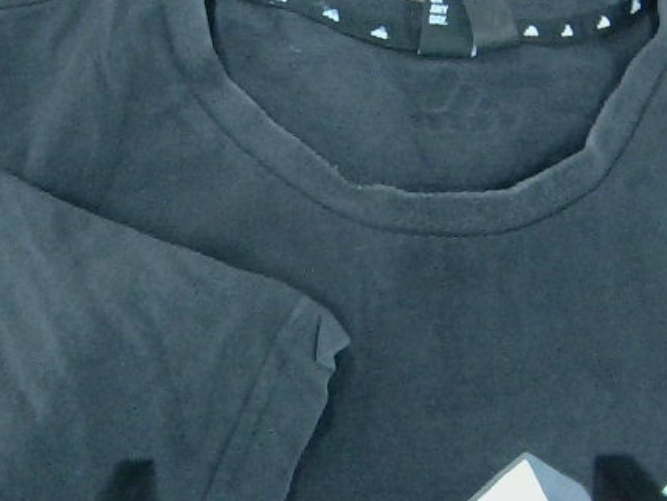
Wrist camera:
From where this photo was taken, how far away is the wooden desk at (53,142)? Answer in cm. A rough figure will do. The camera can't see the wooden desk from here.
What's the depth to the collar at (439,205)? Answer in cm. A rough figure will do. 25 cm.
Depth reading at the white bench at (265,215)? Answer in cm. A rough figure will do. I can't see the white bench here.
